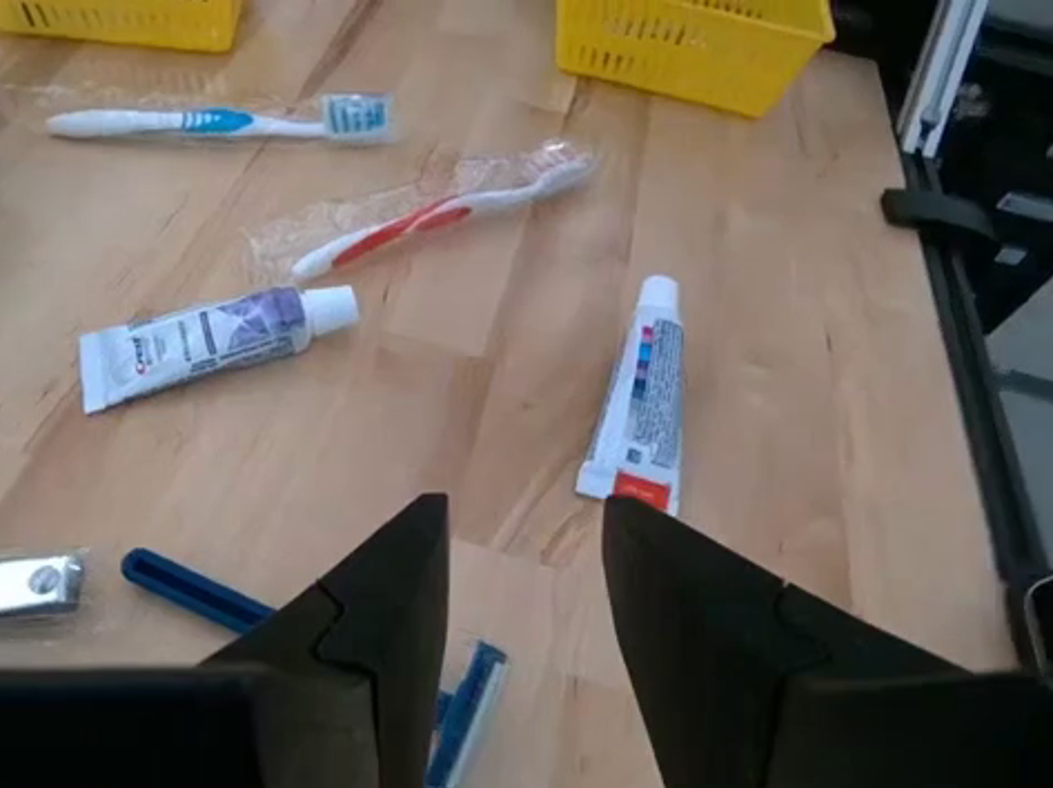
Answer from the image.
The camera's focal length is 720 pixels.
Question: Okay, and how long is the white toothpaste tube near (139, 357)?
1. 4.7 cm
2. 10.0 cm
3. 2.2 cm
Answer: 2

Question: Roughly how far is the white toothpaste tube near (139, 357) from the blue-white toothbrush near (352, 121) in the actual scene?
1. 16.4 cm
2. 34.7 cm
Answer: 1

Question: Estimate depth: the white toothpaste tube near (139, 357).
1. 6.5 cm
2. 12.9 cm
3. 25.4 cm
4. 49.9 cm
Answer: 3

